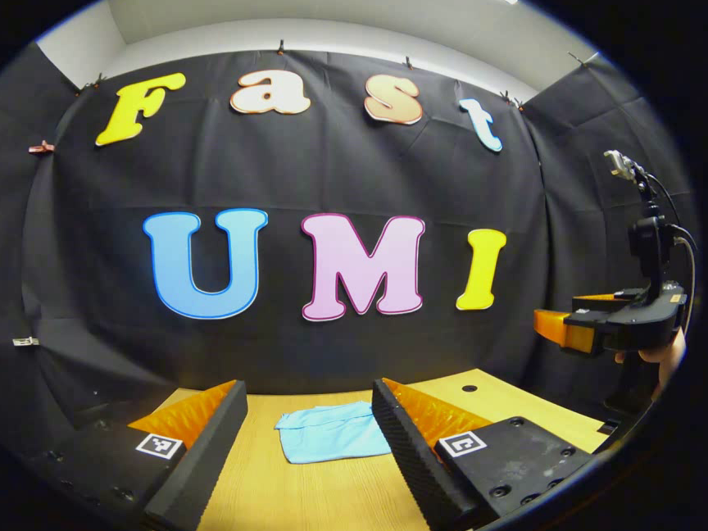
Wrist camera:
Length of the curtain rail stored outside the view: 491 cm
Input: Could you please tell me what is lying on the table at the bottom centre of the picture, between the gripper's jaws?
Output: A folded light blue cloth item
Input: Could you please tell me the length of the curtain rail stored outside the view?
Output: The curtain rail is 491 cm long.
Input: Checking: how far is the surface at column 465, row 174 from my camera right now? (Unit: cm)
Output: 78.4 centimeters.
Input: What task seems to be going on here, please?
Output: Handling or folding fabric with grippers
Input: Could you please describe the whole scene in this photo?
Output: A black gripper with orange fingers is held over a pale wooden table, where a folded light blue cloth item lies. Behind it, a black curtain carries large colourful letters, and a hand holds another gripper device on the right.
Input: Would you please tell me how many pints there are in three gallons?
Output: There are 24 pints in three gallons.
Input: How far off is the surface at column 324, row 68 from whoever took this picture? (Unit: cm)
Output: 65.9 centimeters.
